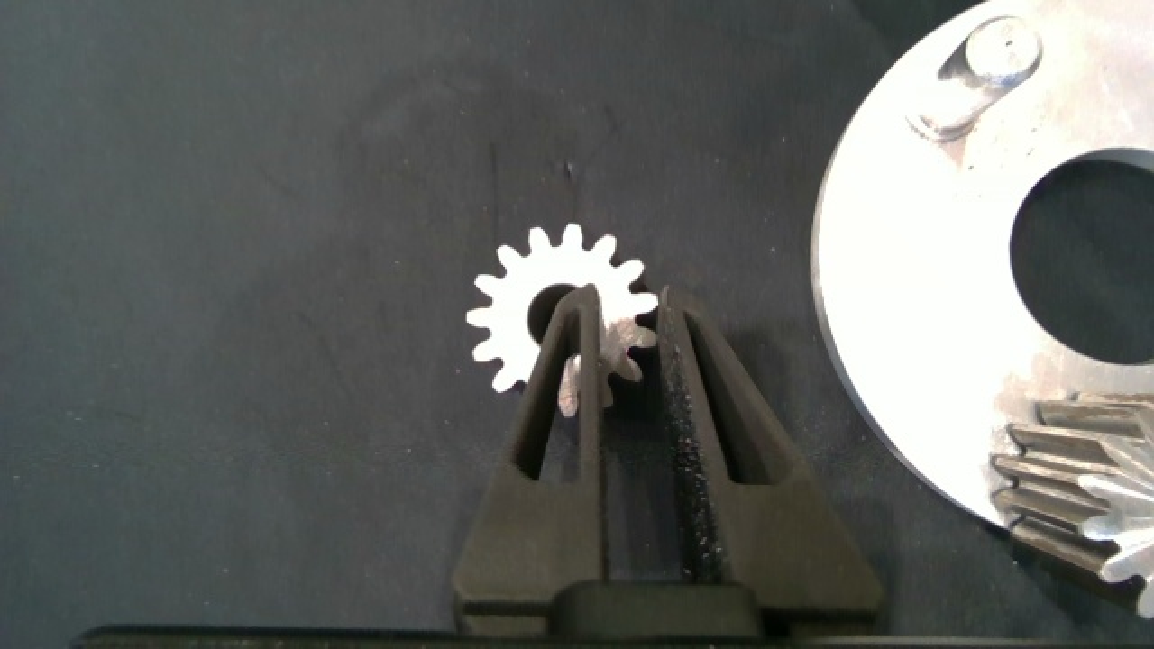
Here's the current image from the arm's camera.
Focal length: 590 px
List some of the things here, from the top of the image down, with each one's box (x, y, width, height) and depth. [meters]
1. round metal plate: [811, 0, 343, 525], 0.138 m
2. metal pin: [909, 16, 133, 125], 0.116 m

